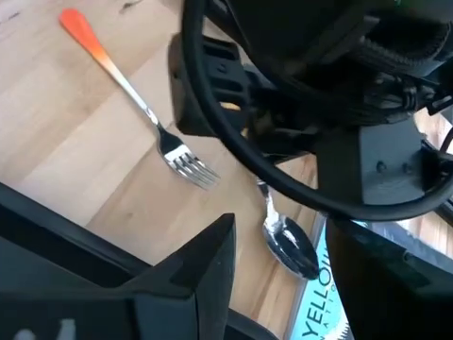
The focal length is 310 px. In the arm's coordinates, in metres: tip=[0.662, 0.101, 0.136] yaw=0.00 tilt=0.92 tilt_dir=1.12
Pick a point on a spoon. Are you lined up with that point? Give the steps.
Spoon: pixel (286, 243)
Going straight down, the gripper lands at: (285, 223)
Offset right in the picture ≈ 0.084 m
Offset up in the picture ≈ 0.023 m, after correcting for the viewing angle (in raw pixels, the point is below the landing spot)
Picture right, in the arm's axes = (cos(yaw), sin(yaw)) = (cos(0.00), sin(0.00)) = (1.000, 0.000)
Picture up, in the arm's axes = (-sin(yaw), cos(yaw)) = (0.000, 1.000)
Move = offset right × picture right + offset up × picture up = 0.084 × (1.000, 0.000) + 0.023 × (0.000, 1.000) = (0.084, 0.023) m
Goal = tip + move = (0.662, 0.101) + (0.084, 0.023) = (0.746, 0.124) m
Distance to move = √(0.084² + 0.023²) = 0.087 m
Lined up (within 0.02 m)? 0.087 ≥ 0.02, so no
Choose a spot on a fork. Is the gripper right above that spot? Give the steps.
Fork: pixel (145, 108)
Going straight down, the gripper lands at: (285, 223)
Offset right in the picture ≈ -0.040 m
Offset up in the picture ≈ 0.117 m
Picture right, in the arm's axes = (cos(yaw), sin(yaw)) = (cos(0.00), sin(0.00)) = (1.000, 0.000)
Picture up, in the arm's axes = (-sin(yaw), cos(yaw)) = (0.000, 1.000)
Move = offset right × picture right + offset up × picture up = -0.040 × (1.000, 0.000) + 0.117 × (0.000, 1.000) = (-0.040, 0.117) m
Goal = tip + move = (0.662, 0.101) + (-0.040, 0.117) = (0.622, 0.218) m
Distance to move = √((-0.040)² + 0.117²) = 0.124 m
Lined up (within 0.02 m)? 0.124 ≥ 0.02, so no
